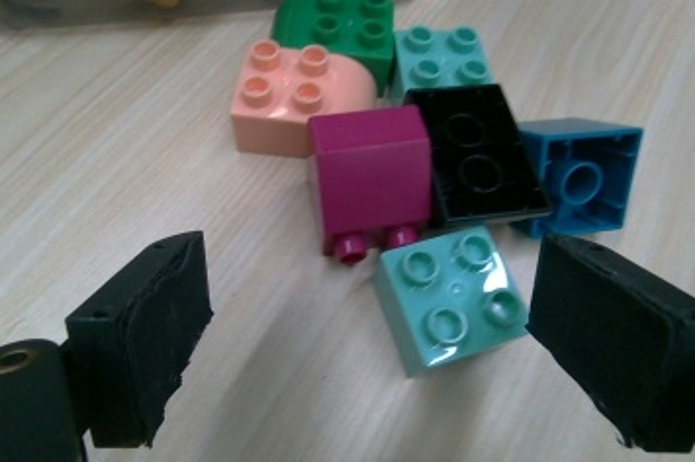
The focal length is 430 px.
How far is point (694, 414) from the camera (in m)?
0.06
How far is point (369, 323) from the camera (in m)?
0.12
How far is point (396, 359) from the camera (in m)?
0.12
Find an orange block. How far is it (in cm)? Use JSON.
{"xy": [308, 83], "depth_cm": 13.3}
